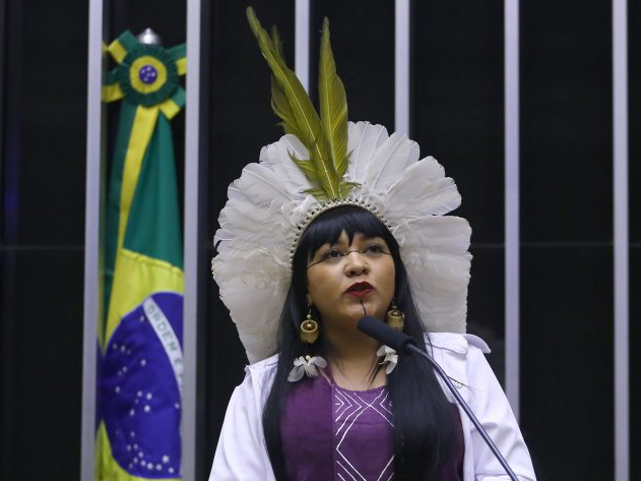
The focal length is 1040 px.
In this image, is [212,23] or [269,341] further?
[212,23]

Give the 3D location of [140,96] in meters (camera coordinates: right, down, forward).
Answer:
(-0.89, -0.71, 5.14)

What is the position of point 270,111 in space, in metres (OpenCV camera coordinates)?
(-0.25, -0.65, 5.19)

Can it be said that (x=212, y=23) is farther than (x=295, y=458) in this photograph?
Yes

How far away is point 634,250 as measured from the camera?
16.1 ft

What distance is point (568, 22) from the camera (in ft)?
16.4

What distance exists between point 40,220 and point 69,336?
602 mm

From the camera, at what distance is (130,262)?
16.9ft

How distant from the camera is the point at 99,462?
5224 millimetres

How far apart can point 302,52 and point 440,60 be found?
686mm

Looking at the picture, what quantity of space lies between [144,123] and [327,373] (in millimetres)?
2855

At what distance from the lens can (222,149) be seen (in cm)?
521

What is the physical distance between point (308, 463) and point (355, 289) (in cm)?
43

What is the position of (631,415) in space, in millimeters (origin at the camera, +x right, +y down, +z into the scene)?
(1476, 830, 4914)

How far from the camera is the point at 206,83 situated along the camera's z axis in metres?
5.14

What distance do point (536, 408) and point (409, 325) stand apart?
261cm

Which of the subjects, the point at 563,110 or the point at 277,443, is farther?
the point at 563,110

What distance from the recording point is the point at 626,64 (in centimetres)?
485

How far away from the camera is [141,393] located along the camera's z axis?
5.10 metres

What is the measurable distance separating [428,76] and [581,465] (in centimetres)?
202

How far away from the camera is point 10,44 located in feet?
17.1
